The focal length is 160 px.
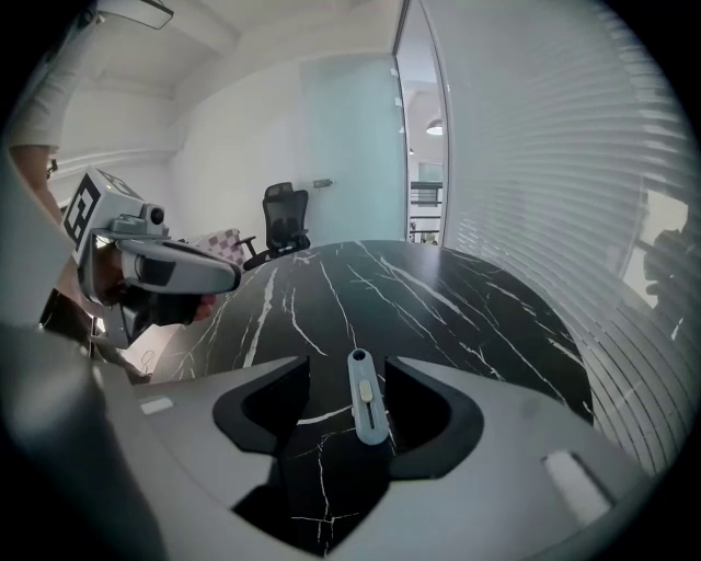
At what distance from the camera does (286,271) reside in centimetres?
47.2

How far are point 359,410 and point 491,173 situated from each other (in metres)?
0.684

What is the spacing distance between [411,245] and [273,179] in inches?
69.19

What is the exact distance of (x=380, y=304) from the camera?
0.300m

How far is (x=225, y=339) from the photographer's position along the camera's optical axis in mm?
245

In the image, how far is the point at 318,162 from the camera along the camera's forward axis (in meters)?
1.454

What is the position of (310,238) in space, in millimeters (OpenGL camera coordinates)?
(-474, 449, -1860)

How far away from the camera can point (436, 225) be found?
1956 millimetres

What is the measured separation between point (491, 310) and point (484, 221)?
1.318 ft

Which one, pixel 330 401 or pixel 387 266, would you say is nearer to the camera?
pixel 330 401

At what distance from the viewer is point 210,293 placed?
0.108 m

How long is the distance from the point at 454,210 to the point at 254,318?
2.794ft

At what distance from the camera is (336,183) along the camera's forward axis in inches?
60.89

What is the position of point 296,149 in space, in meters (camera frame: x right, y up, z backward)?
(-0.561, 1.298, -1.392)

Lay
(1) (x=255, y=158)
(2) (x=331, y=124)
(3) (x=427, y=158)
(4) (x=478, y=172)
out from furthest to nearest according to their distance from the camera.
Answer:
(3) (x=427, y=158) → (1) (x=255, y=158) → (2) (x=331, y=124) → (4) (x=478, y=172)

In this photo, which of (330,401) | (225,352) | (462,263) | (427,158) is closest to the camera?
(330,401)

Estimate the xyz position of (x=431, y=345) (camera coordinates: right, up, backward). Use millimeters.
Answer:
(111, -96, -207)

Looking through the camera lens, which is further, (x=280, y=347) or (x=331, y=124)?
(x=331, y=124)

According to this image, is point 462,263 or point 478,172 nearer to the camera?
point 462,263

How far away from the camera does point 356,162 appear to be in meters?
1.433

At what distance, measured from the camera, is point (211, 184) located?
1596mm

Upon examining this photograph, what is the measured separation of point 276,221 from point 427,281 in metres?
1.729

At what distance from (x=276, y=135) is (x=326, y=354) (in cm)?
206.6
